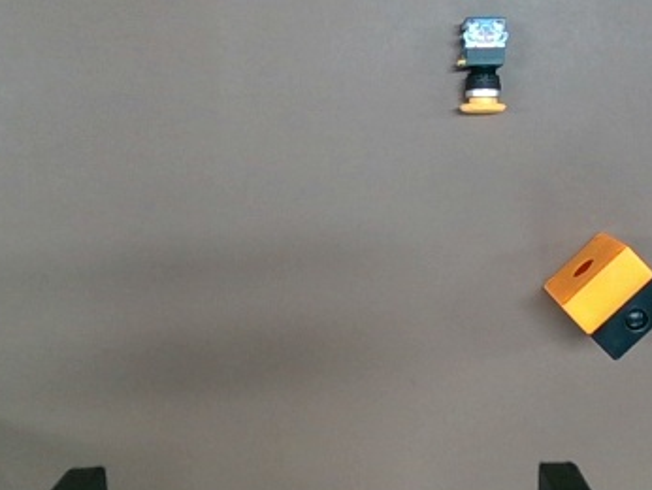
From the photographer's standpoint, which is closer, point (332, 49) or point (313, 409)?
point (332, 49)

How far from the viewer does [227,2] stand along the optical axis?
0.624 meters

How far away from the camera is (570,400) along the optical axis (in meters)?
0.663

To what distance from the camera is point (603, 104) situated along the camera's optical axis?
0.612 metres

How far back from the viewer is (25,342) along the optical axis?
69.4 centimetres

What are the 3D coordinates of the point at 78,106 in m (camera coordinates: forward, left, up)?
(0.651, 0.218, 0.123)

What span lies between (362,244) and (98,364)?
0.885 feet

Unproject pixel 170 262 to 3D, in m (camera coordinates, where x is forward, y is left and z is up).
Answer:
(0.670, 0.139, -0.015)

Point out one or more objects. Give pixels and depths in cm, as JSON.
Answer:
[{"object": "orange-yellow-capped button", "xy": [481, 68], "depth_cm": 59.8}]

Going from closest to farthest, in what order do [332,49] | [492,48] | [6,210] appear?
1. [492,48]
2. [332,49]
3. [6,210]

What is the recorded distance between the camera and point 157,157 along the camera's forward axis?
25.73 inches

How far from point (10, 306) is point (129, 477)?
0.640 ft

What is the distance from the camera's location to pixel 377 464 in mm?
690

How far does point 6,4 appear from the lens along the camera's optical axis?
64.0 cm

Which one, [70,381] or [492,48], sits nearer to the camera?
[492,48]

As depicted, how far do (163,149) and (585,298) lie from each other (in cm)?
38.1

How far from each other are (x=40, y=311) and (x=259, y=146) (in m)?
0.255

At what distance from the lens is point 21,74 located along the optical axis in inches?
25.60
